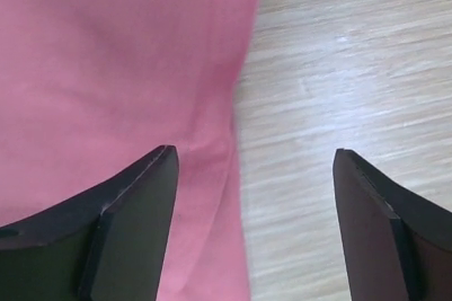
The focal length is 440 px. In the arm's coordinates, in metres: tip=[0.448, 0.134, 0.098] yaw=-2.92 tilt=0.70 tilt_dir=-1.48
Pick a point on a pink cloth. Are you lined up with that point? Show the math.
Pink cloth: pixel (77, 9)
Spot straight below the gripper: (238, 111)
Gap right in the picture ≈ -0.076 m
Gap up in the picture ≈ 0.051 m
Picture right, in the arm's axes = (cos(yaw), sin(yaw)) = (cos(-2.92), sin(-2.92)) = (-0.976, -0.220)
Picture up, in the arm's axes = (-sin(yaw), cos(yaw)) = (0.220, -0.976)
Move = gap right × picture right + gap up × picture up = -0.076 × (-0.976, -0.220) + 0.051 × (0.220, -0.976) = (0.085, -0.033) m
New position = tip + move = (0.448, 0.134) + (0.085, -0.033) = (0.533, 0.101) m
Length of the move = √(0.085² + (-0.033)²) = 0.091 m
Lined up (within 0.02 m)? 0.091 ≥ 0.02, so no
